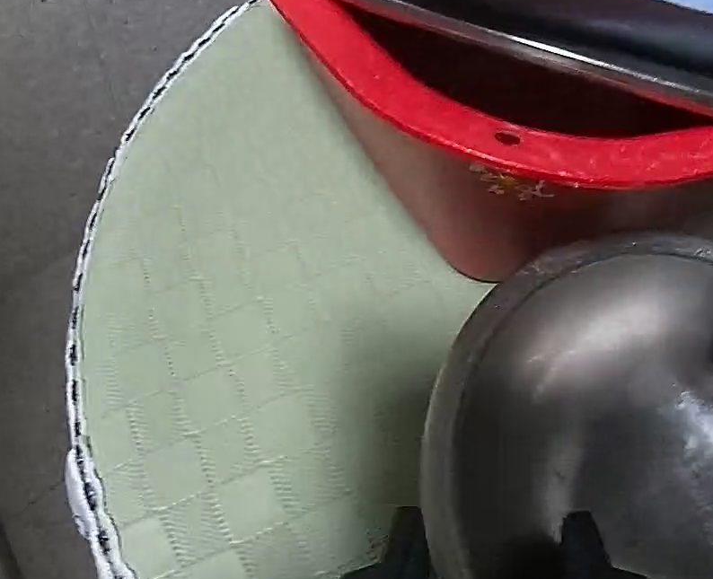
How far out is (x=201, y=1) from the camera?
1019 millimetres

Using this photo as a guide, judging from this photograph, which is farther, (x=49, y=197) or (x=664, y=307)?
(x=49, y=197)

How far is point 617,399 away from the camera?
12.9 centimetres

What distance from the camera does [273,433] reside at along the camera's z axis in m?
0.18

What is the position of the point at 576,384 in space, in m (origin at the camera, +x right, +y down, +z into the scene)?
(0.055, 0.023, 0.131)

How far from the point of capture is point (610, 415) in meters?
0.13

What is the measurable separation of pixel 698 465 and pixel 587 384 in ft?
0.12

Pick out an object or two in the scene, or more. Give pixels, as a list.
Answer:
- steel plate [489, 29]

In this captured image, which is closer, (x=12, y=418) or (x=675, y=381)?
(x=675, y=381)

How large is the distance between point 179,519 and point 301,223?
122 mm

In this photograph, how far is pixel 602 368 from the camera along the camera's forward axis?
0.430 ft

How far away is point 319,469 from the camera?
0.17 metres

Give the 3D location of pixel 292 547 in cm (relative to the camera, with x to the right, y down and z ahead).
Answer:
(-2.3, 7.7, 15.8)

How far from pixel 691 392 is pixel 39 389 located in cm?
129.0

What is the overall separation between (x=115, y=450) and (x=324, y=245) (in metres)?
0.11

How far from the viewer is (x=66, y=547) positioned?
904 mm

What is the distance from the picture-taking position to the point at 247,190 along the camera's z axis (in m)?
0.24

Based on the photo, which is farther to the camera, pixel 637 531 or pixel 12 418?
pixel 12 418
